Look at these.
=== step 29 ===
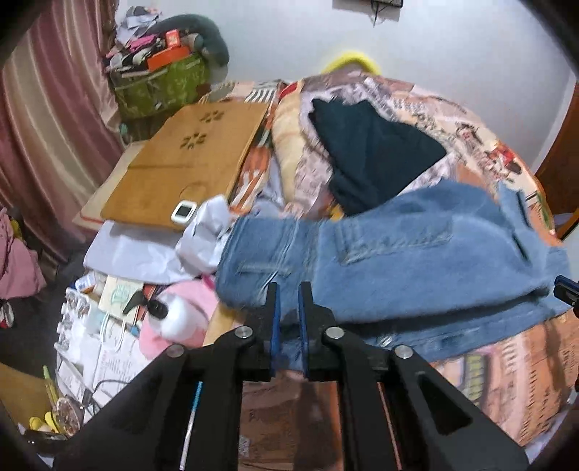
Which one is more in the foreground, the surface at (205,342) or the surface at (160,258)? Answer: surface at (205,342)
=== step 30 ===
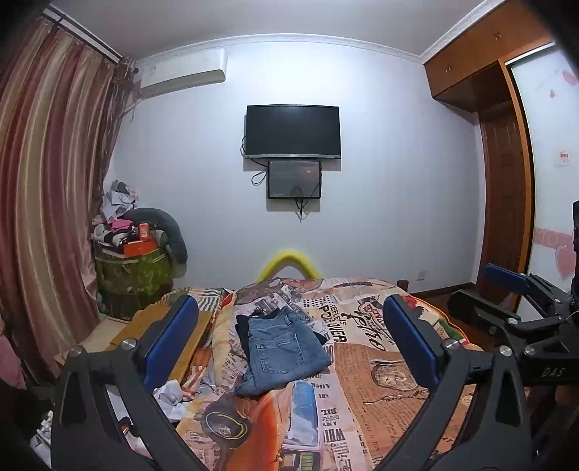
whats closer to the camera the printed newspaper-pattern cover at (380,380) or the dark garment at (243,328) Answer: printed newspaper-pattern cover
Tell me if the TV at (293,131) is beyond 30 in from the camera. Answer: yes
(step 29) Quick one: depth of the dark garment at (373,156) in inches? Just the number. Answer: 16.3
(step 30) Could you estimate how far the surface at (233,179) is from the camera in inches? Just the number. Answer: 65.5
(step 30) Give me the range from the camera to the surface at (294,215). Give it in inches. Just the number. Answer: 68.1
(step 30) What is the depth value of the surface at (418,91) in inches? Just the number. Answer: 63.0
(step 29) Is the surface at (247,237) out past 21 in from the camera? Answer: no
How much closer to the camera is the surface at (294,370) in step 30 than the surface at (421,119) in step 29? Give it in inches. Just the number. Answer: 3.0
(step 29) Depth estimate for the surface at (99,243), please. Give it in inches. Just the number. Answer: 17.5
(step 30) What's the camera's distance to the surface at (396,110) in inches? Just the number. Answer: 64.1
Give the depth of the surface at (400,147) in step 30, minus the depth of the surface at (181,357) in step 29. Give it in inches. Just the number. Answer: 64.0
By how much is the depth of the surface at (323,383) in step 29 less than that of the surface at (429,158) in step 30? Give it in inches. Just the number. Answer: 60.7
